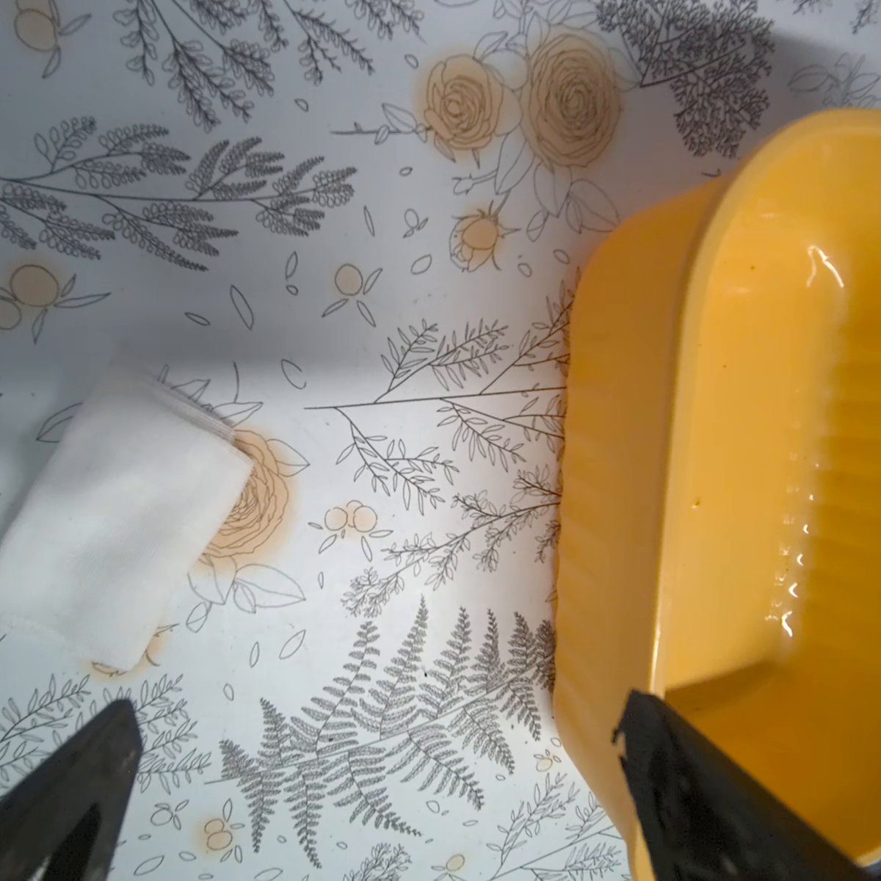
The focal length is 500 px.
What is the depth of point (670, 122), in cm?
18.4
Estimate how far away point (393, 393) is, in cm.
17.4
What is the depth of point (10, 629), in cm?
15.2
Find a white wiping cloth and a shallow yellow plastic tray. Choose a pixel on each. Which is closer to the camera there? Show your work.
White wiping cloth: at (132, 497), depth ≈ 15.0 cm
Shallow yellow plastic tray: at (822, 319), depth ≈ 21.7 cm
Depths: 15.0 < 21.7
Closer: white wiping cloth
